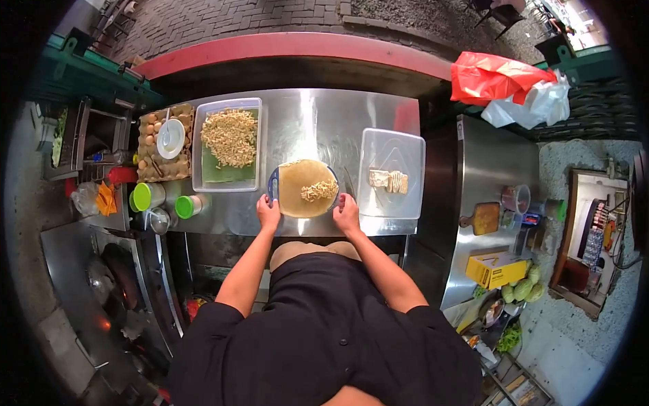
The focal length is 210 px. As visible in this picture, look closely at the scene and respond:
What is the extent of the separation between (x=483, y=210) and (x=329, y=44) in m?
1.03

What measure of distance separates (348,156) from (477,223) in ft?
2.24

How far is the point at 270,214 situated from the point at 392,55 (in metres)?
0.84

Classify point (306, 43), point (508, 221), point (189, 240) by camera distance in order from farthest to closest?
point (189, 240) → point (508, 221) → point (306, 43)

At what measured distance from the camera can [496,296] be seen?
35.29 inches

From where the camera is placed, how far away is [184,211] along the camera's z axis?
27.41 inches

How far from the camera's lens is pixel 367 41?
2.395 feet

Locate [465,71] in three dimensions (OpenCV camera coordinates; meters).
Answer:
(0.458, -0.430, 0.471)

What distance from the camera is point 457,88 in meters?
0.50

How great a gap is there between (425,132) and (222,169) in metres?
1.12

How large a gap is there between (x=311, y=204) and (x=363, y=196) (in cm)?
21.2

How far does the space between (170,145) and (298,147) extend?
519 millimetres

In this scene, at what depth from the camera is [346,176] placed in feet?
2.65

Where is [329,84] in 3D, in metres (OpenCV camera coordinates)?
(0.022, -0.585, 0.925)

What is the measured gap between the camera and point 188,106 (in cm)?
64.7

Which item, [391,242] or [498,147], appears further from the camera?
[391,242]

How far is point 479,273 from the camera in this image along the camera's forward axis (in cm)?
73.5

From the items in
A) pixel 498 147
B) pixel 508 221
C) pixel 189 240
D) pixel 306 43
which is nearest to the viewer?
pixel 306 43

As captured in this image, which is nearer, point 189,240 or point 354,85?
point 354,85

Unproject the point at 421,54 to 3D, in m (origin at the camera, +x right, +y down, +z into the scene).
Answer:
(0.475, -0.730, 0.763)

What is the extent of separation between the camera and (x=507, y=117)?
18.88 inches

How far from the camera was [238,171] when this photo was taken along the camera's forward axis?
775 mm
